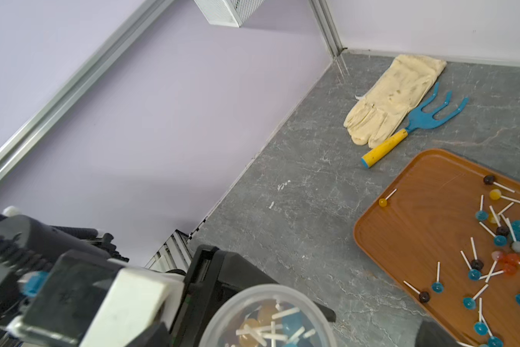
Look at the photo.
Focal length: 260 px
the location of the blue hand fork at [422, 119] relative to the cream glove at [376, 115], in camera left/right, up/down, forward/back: 7.2 cm to the right, 2.5 cm down and 5.9 cm back
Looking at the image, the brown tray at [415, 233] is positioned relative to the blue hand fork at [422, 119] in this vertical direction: down.
